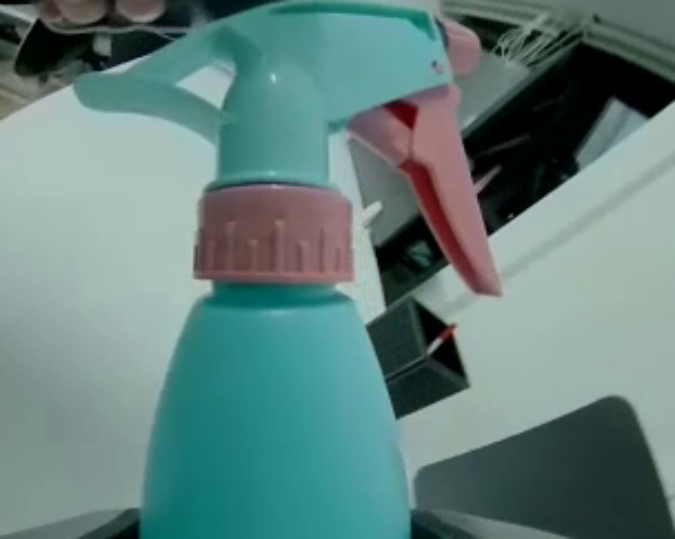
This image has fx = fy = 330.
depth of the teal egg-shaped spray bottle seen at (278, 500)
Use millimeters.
about 57 millimeters

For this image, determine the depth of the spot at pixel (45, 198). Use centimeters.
about 25.1 centimeters

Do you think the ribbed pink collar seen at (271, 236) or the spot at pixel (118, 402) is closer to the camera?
the ribbed pink collar seen at (271, 236)

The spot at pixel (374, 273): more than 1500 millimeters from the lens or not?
nope

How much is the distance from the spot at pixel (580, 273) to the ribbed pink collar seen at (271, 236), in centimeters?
about 65.6 centimeters

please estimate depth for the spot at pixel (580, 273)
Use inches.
about 21.8 inches

